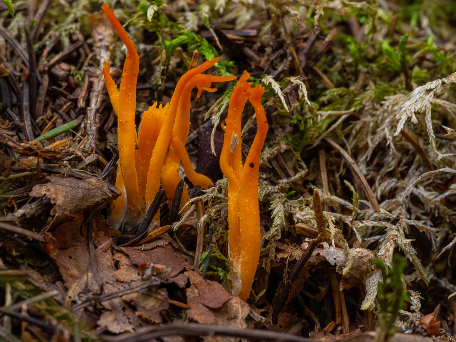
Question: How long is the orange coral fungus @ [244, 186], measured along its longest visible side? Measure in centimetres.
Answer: 4.6 centimetres.

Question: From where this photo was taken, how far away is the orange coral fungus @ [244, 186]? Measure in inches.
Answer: 3.3 inches.

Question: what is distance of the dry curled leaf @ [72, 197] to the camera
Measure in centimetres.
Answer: 8.2 centimetres.

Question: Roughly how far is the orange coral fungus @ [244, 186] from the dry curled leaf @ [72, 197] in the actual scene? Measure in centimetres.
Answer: 3.4 centimetres.

